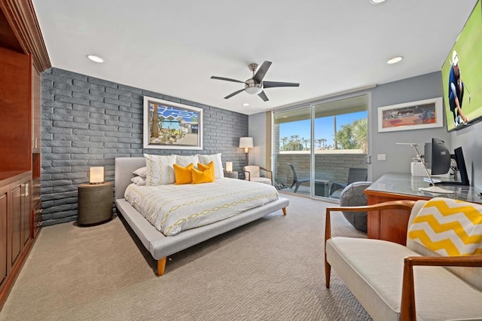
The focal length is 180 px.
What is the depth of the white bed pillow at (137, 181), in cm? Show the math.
Edge pixels: (131, 178), (145, 183)
Actual size ≈ 27.6 cm
Size in pixels = √((145 - 131)² + (183 - 178)²) = 15 px
Depth = focal length × actual size / size in pixels = 180 × 27.6 / 15 = 331.2 cm
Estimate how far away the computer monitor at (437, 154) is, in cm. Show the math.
Edge pixels: (437, 138), (437, 175)
Actual size ≈ 38.0 cm
Size in pixels = 175 - 138 = 37 px
Depth = focal length × actual size / size in pixels = 180 × 38.0 / 37 = 184.9 cm
